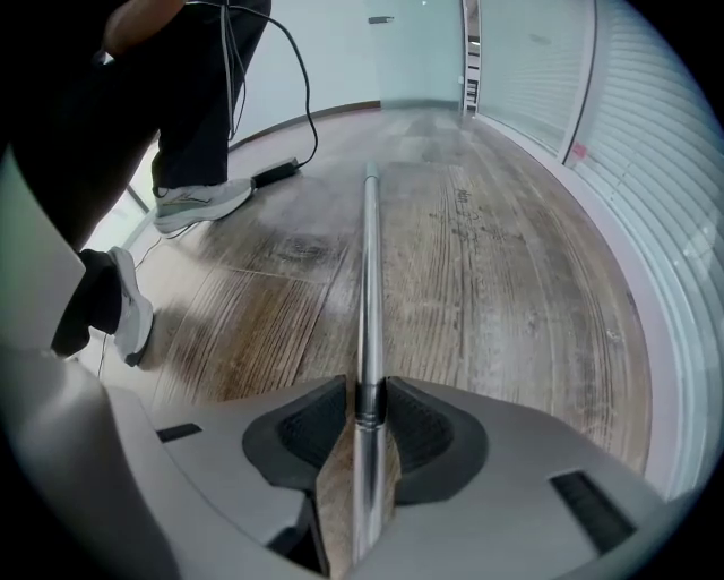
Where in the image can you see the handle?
(370, 283)

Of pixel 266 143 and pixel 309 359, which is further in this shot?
pixel 266 143

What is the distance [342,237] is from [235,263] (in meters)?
0.139

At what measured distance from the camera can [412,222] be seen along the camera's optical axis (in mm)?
183

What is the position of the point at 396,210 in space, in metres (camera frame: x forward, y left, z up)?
(0.201, -0.040, 0.102)

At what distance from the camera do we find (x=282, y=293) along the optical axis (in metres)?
0.154

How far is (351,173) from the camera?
0.884 feet

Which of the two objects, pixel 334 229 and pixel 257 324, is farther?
pixel 334 229

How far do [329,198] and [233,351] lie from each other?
0.226 meters

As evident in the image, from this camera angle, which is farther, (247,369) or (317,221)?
(317,221)

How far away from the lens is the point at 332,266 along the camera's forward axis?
0.539 ft

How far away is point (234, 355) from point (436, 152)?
49.5 centimetres

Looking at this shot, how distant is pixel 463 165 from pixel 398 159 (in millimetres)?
128

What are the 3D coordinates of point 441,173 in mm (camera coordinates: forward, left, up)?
(244, -132, 200)

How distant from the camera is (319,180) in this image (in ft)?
0.880

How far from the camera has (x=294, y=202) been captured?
0.775ft

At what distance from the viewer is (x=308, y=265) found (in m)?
0.168

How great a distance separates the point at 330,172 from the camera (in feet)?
0.927
